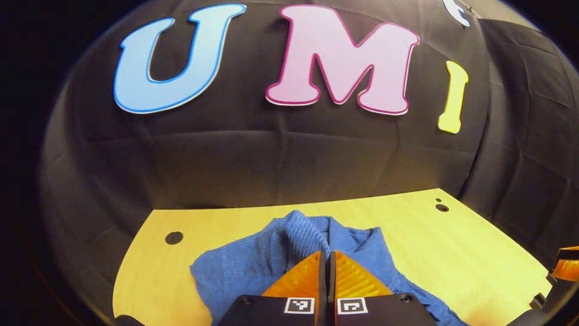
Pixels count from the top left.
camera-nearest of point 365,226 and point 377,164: point 365,226
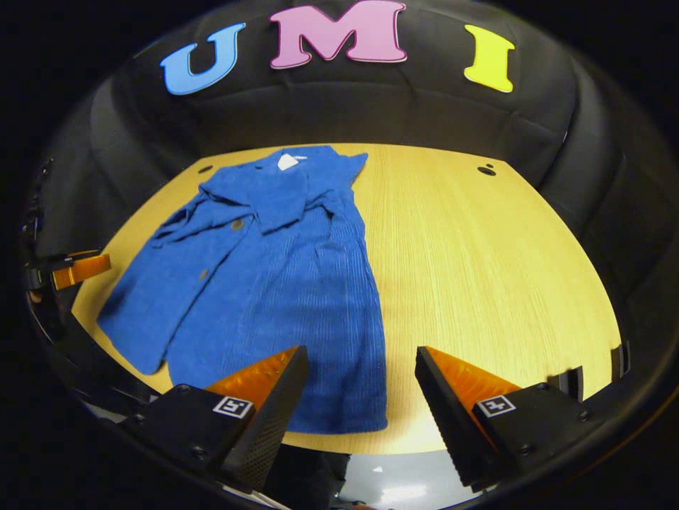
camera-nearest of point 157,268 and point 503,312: point 503,312
